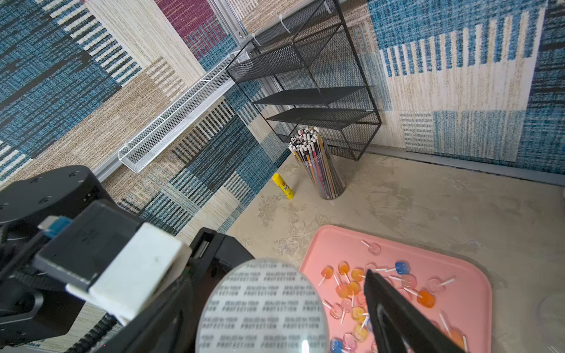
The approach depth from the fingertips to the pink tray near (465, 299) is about 12.9 cm.
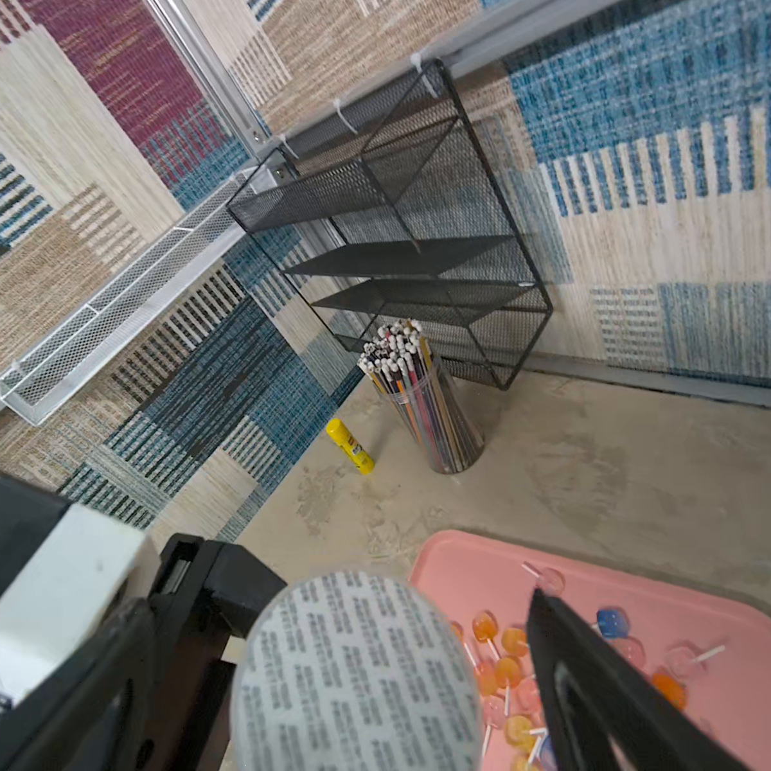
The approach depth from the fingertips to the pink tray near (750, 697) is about 11.5 cm.
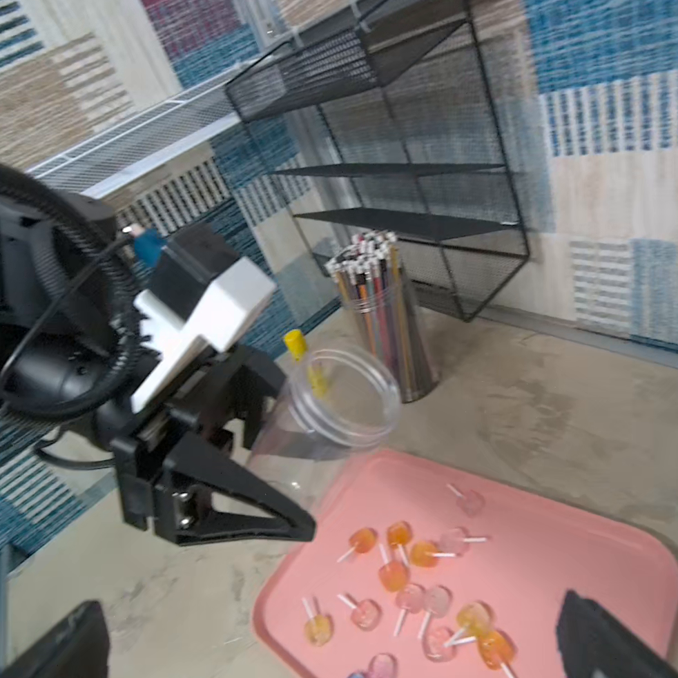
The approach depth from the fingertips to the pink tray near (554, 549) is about 21.8 cm.
